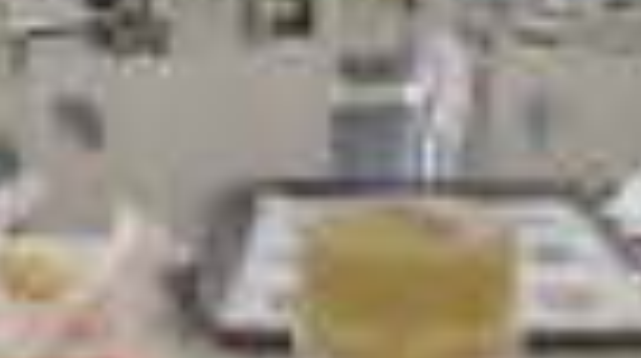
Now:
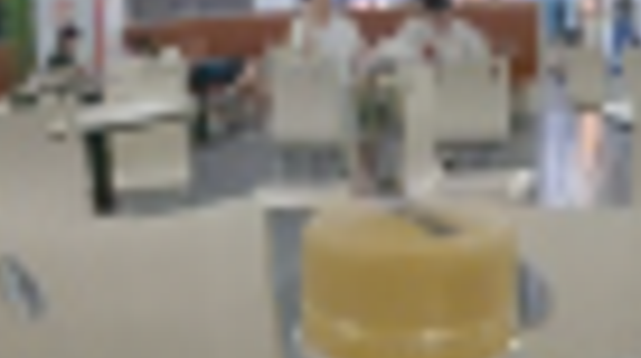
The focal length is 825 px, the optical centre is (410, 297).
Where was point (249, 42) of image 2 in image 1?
out of view
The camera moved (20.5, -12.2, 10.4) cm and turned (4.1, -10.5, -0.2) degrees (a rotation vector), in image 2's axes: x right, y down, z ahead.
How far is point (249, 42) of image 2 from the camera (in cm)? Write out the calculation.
In image 1: out of view, so can't triangulate
Estimated depth ≈ 674.3 cm
